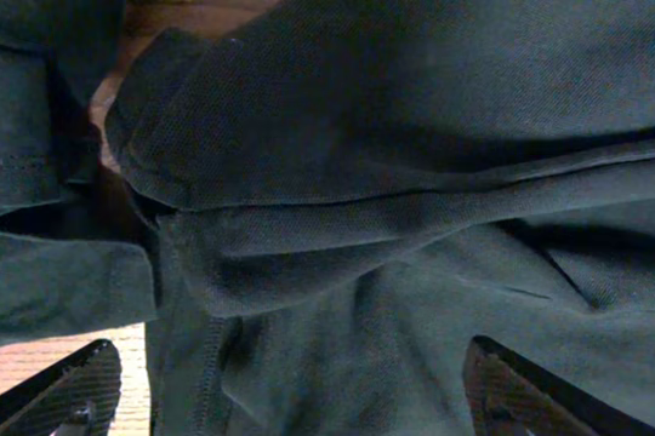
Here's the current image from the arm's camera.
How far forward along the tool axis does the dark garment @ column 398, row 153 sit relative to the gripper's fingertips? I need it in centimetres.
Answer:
5.2
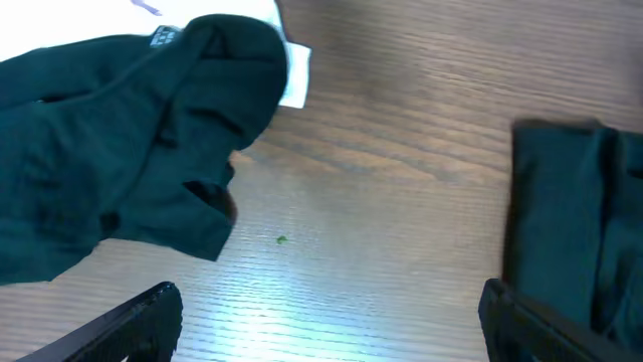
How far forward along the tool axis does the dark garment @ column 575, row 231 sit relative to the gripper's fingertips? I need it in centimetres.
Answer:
15.3
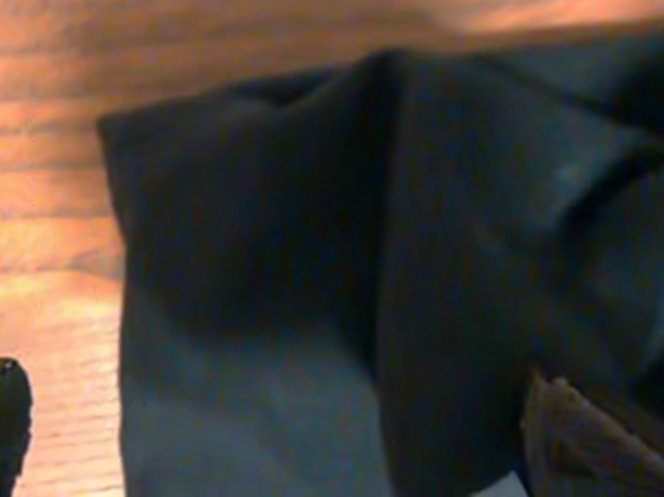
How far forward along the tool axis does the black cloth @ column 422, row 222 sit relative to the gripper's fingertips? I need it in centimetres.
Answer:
2.6
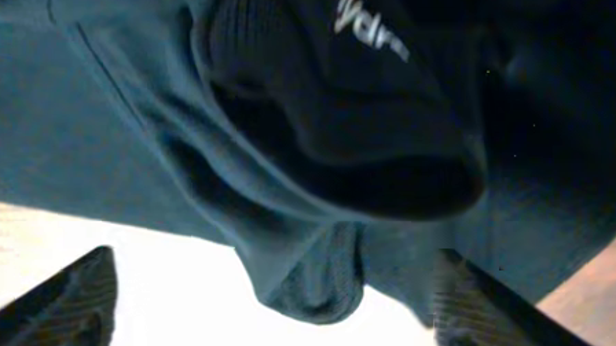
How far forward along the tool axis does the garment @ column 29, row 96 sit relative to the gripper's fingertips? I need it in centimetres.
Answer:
10.0
